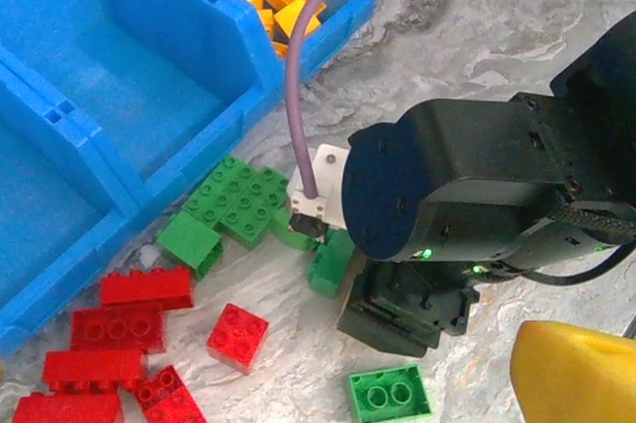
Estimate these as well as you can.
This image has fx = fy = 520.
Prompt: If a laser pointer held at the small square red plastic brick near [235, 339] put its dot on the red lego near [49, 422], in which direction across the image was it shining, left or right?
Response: Left

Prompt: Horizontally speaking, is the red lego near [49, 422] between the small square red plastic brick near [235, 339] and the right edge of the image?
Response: No

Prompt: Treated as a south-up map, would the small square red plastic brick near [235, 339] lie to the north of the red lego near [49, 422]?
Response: No

